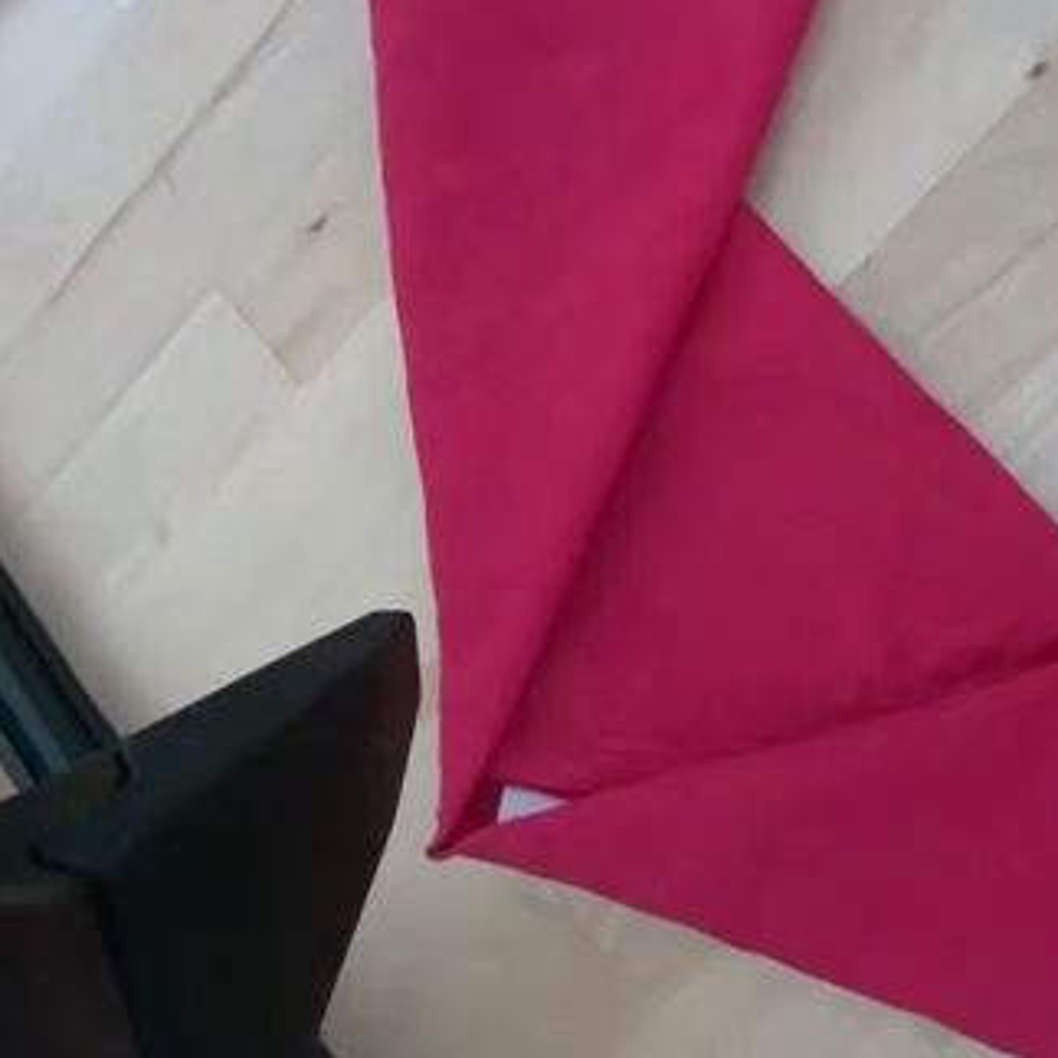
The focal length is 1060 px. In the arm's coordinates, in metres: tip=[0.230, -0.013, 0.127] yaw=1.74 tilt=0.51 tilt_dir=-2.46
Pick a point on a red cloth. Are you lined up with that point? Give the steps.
Red cloth: at (784, 623)
Spot straight below the gripper: (895, 621)
Offset right in the picture ≈ -0.026 m
Offset up in the picture ≈ -0.001 m
Picture right, in the arm's axes = (cos(yaw), sin(yaw)) = (cos(1.74), sin(1.74)) = (-0.168, 0.986)
Picture up, in the arm's axes = (-sin(yaw), cos(yaw)) = (-0.986, -0.168)
Move = offset right * picture right + offset up * picture up = -0.026 * (-0.168, 0.986) + (-0.001) * (-0.986, -0.168) = (0.005, -0.025) m
Target = tip + move = (0.230, -0.013) + (0.005, -0.025) = (0.235, -0.038) m
Distance to move = sqrt(0.005^2 + (-0.025)^2) = 0.025 m
Lined up (within 0.02 m)? 0.025 >= 0.02, so no
